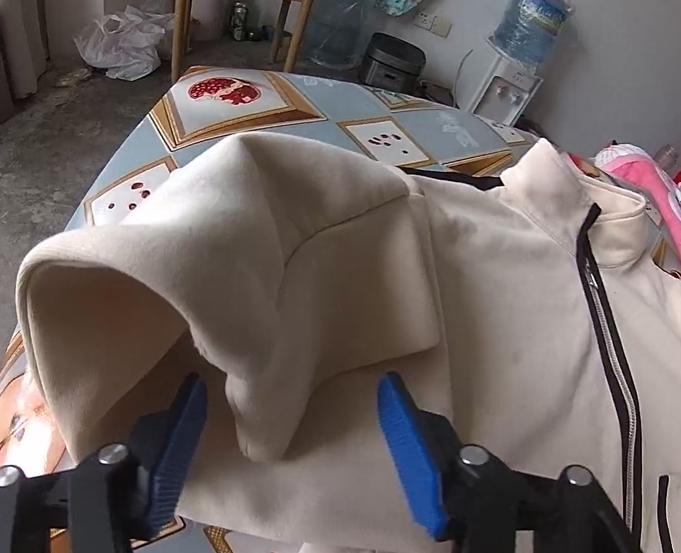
> Estimate the camera's range to the spot at pixel (245, 418). Report lengths in millimeters.
~103mm
> Which has the lower depth value, the spot at pixel (606, 324) or the spot at pixel (155, 31)?
The spot at pixel (606, 324)
> Is it the spot at pixel (565, 94) or the spot at pixel (312, 423) that's farther from the camera?
The spot at pixel (565, 94)
> What distance is the spot at pixel (535, 276) from the camera at, in millimeters?
~254mm
> Camera distance of the spot at pixel (21, 408), in millimeters?
~123mm
> How far are the spot at pixel (312, 423) and the spot at pixel (565, 94) from each other, in millimeters?
~2115mm
> Next, the distance between the spot at pixel (155, 31) and the spot at pixel (245, 418). Report lengths in millimeters.
~1380mm
> The spot at pixel (535, 276) from the spot at pixel (606, 324), distance, in millimeters?
~88mm
